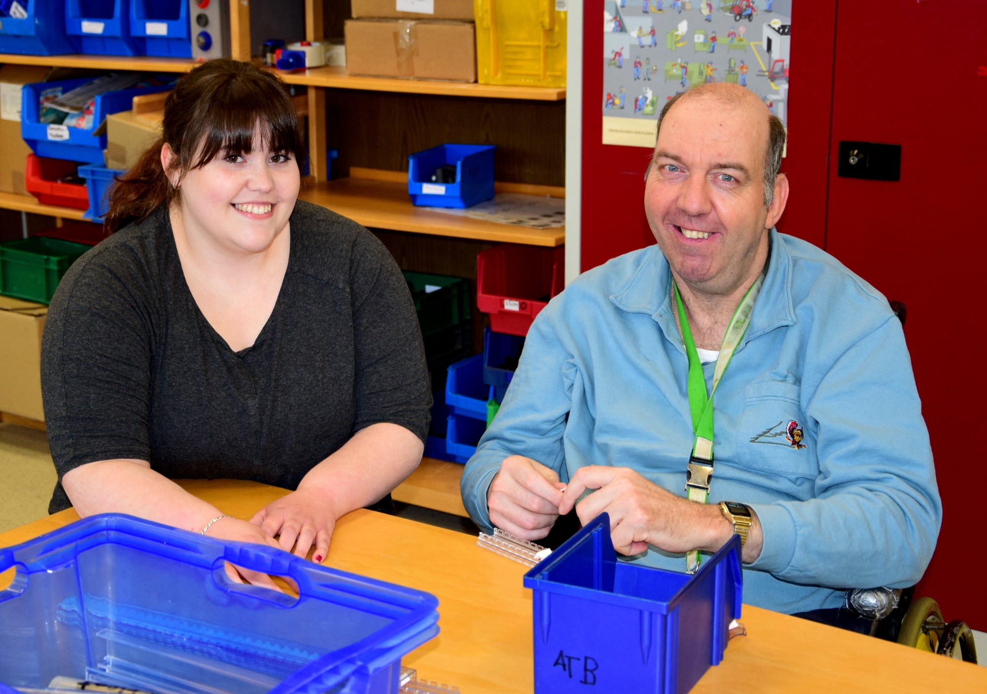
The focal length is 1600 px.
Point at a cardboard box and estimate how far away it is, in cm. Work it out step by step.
Location: (411, 49)
Opposite edges: (346, 45), (475, 53)
Size in pixels = sqrt((475 - 346)^2 + (53 - 45)^2) = 129 px
Real size ≈ 21.8 cm
Distance from the camera = focal length * real size / size in pixels = 1600 * 21.8 / 129 = 270.4 cm
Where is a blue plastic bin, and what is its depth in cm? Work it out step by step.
Location: (76, 136)
Opposite edges: (22, 136), (172, 85)
Size in pixels = sqrt((172 - 22)^2 + (136 - 85)^2) = 158 px
Real size ≈ 29.9 cm
Distance from the camera = focal length * real size / size in pixels = 1600 * 29.9 / 158 = 302.8 cm
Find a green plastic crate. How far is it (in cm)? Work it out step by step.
Location: (438, 301)
Opposite edges: (403, 272), (463, 322)
Size in pixels = sqrt((463 - 403)^2 + (322 - 272)^2) = 78 px
Real size ≈ 13.8 cm
Distance from the camera = focal length * real size / size in pixels = 1600 * 13.8 / 78 = 283.1 cm
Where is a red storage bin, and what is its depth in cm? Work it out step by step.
Location: (518, 283)
Opposite edges: (488, 313), (557, 246)
Size in pixels = sqrt((557 - 488)^2 + (313 - 246)^2) = 96 px
Real size ≈ 16.2 cm
Distance from the camera = focal length * real size / size in pixels = 1600 * 16.2 / 96 = 270.0 cm
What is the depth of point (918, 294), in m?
2.30
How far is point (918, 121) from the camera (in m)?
2.25
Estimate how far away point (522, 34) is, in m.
2.59
